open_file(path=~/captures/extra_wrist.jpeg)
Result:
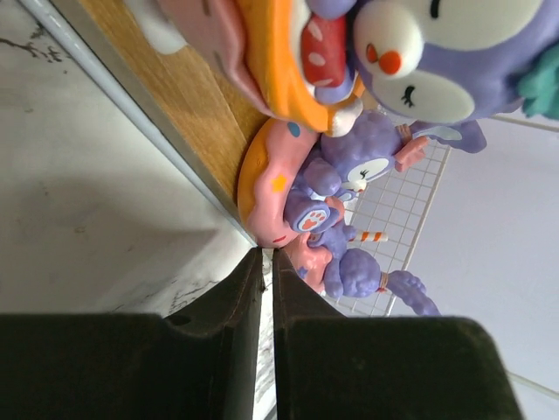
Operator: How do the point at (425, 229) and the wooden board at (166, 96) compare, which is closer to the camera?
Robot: Closer: the wooden board at (166, 96)
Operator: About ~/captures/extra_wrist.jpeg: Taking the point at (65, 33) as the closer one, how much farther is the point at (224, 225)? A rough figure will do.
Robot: That's about 9 cm.
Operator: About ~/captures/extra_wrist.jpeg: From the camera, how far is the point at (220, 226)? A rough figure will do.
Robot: That's 16 cm.
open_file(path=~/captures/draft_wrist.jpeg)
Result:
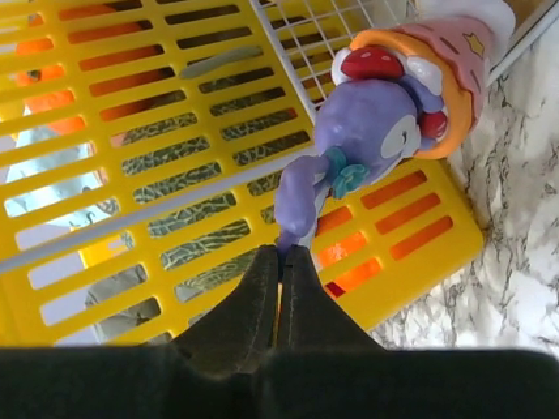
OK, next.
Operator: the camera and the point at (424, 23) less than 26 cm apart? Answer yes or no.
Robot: Yes.
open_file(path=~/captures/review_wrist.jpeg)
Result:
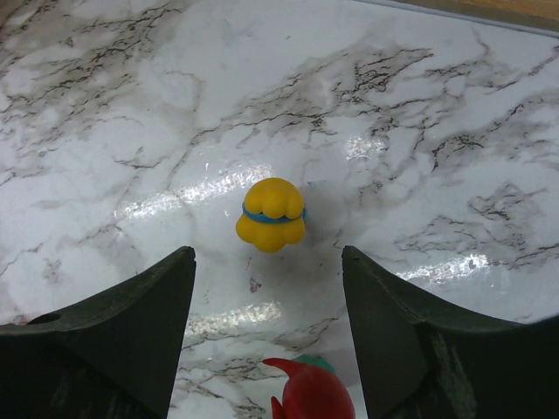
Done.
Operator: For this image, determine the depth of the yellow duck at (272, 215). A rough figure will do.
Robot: The yellow duck at (272, 215) sits about 15 cm away.
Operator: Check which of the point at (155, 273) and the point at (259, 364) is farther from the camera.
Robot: Farther: the point at (259, 364)
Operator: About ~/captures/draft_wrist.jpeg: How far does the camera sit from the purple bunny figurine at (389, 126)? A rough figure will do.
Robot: Maybe 14 cm.
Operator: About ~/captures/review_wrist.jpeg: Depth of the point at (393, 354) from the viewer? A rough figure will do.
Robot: Looks like 8 cm.
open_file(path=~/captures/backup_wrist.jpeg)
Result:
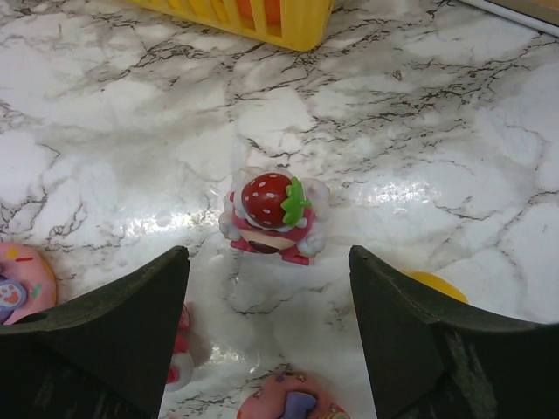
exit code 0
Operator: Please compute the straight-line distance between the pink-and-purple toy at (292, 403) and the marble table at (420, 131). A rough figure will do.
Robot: Around 16 cm, point to point.
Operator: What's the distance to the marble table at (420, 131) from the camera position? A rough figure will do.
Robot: Maybe 19 cm.
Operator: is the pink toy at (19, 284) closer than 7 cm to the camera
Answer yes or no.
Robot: No.
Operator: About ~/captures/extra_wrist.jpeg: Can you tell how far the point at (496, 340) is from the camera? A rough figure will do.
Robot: Roughly 42 cm from the viewpoint.
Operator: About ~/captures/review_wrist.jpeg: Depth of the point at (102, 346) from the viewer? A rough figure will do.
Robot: Its depth is about 7 cm.
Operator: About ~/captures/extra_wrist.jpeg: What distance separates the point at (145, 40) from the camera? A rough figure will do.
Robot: I'd say 8 cm.
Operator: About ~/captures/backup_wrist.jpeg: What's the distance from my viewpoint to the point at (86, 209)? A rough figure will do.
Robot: The camera is 20 cm from the point at (86, 209).
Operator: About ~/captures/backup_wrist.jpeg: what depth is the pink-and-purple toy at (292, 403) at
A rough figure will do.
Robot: The depth is 16 cm.
